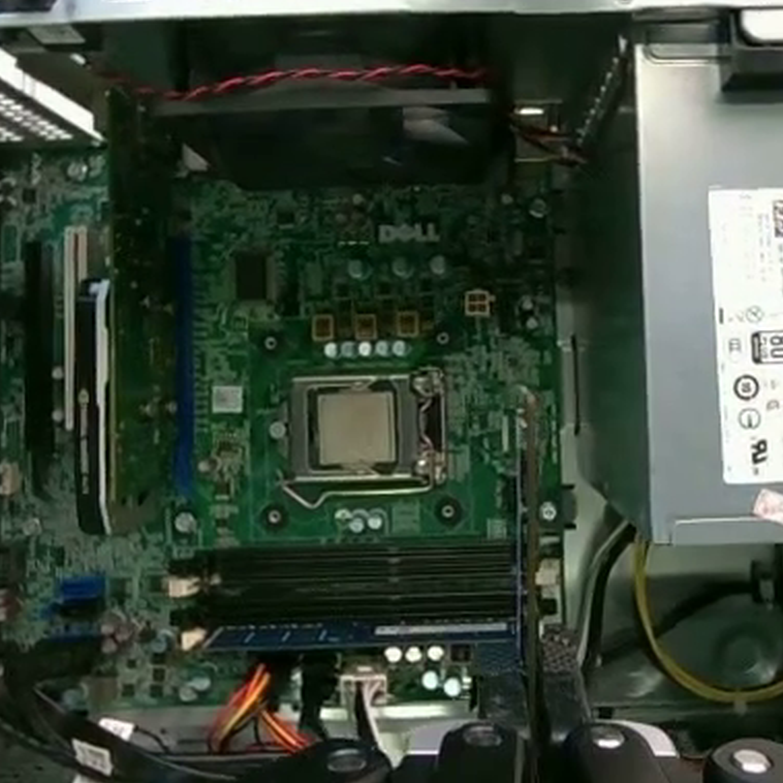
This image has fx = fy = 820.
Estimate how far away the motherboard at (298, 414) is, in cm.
35.5
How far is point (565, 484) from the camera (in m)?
0.364
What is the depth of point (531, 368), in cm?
35.6
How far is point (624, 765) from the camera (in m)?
0.102
